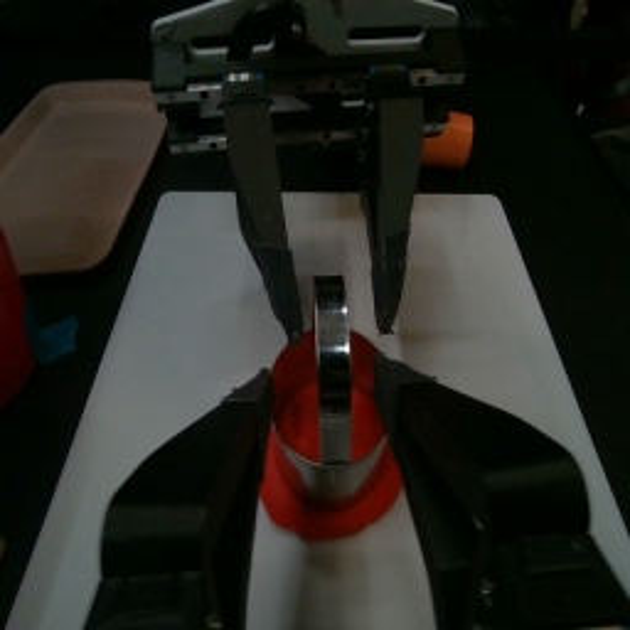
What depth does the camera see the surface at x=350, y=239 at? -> The depth is 29.5 cm.
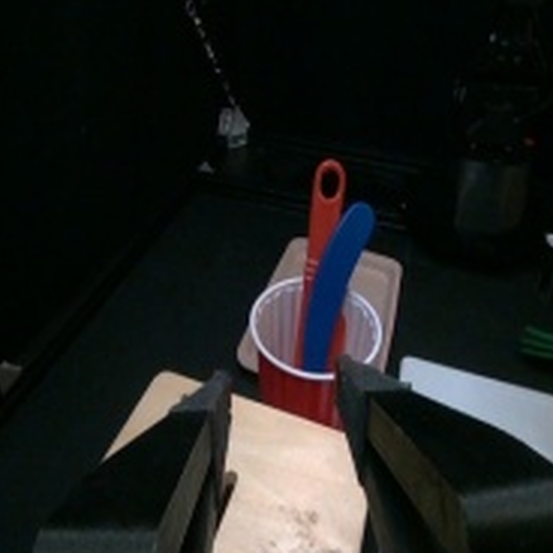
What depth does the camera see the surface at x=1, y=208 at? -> The depth is 46.2 cm.
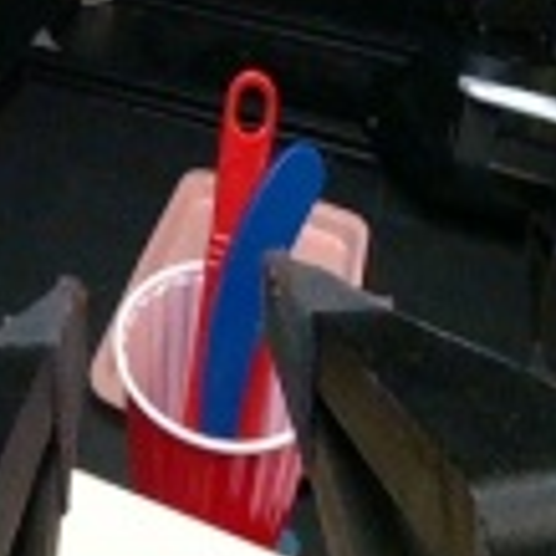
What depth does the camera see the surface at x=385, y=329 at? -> The depth is 11.4 cm.
